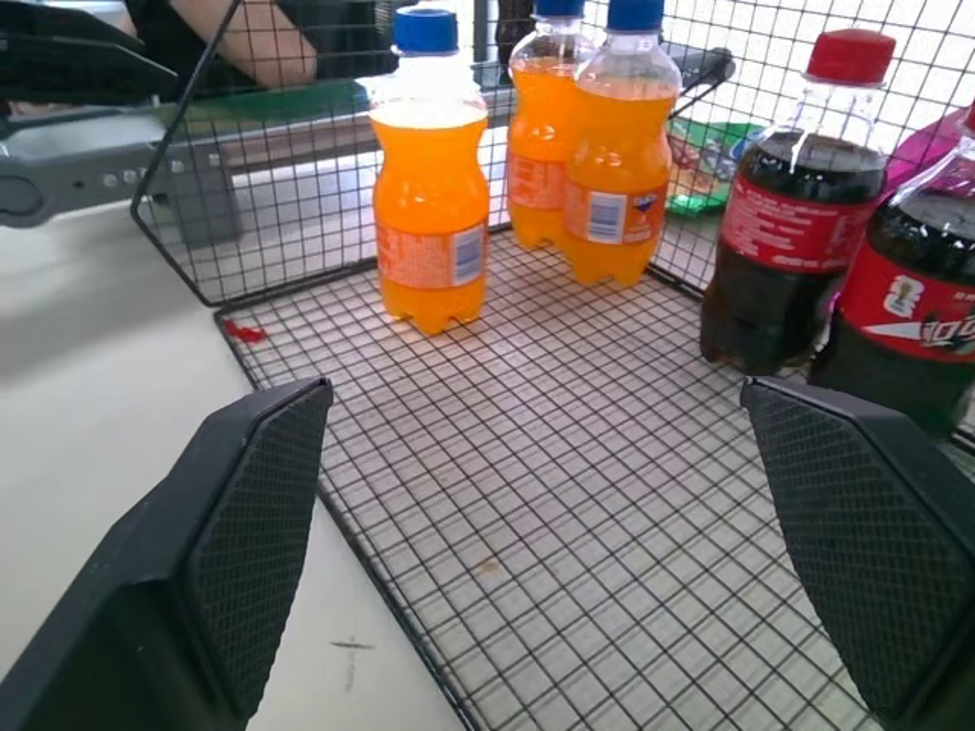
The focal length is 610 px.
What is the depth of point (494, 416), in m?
0.295
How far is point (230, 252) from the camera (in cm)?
42.4
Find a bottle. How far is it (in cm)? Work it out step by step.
Location: (808, 186)
Endpoints: (730, 362), (873, 33)
Size in pixels = sqrt((873 - 730)^2 + (362 - 33)^2) = 359 px
Actual size ≈ 15.2 cm
Depth = focal length * actual size / size in pixels = 610 * 15.2 / 359 = 25.8 cm
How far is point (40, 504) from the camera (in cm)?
24.6
